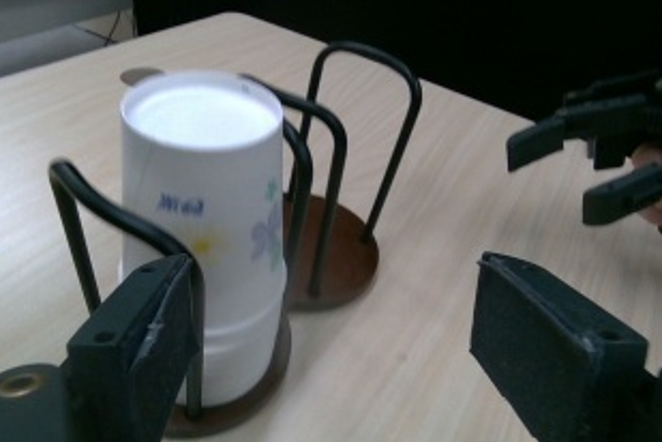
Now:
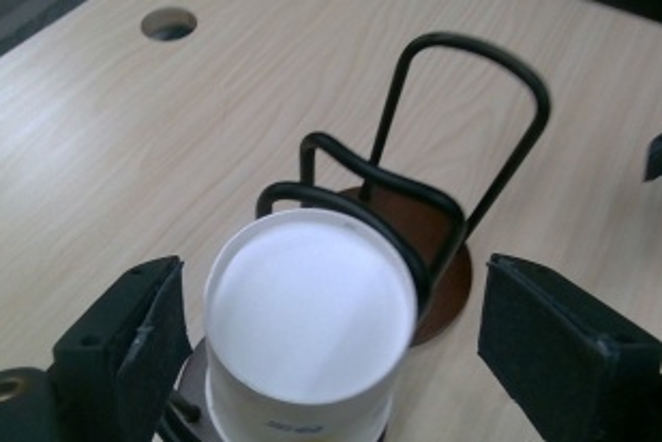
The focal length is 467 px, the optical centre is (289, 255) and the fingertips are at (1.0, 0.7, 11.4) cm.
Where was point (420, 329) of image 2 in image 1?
[317, 291]
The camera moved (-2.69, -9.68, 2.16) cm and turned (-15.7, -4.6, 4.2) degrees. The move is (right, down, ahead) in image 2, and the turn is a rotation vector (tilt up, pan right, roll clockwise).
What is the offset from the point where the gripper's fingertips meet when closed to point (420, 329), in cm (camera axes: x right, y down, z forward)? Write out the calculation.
Match in image 1: (317, 291)
Lens distortion: small
With the camera's turn undone = (317, 291) rotated by (15.7, 4.6, -4.2) degrees = (354, 158)
Disparity in y = 158 - 329 = -171 px
Pixels from centre = 158 - 255 = -97 px
Depth = (focal length * move down - pixels from centre * move ahead) / disparity = (467 * (-9.68) - (-97) * 2.16) / (-171) = (-4520.56 - (-209.52)) / (-171) = -4311.04 / (-171) = 25.2 cm
Right of the camera = (x - centre x) * depth / focal length = (420 - 289) * 25.2 / 467 = 7.1 cm
Down from the camera = (y - centre y) * depth / focal length = (329 - 255) * 25.2 / 467 = 4.0 cm
Offset = (right, down, depth) - fingertips = (7.1, 4.0, 25.2) - (1.0, 0.7, 11.4) = (6.1, 3.3, 13.8) cm
Between the fingers? no
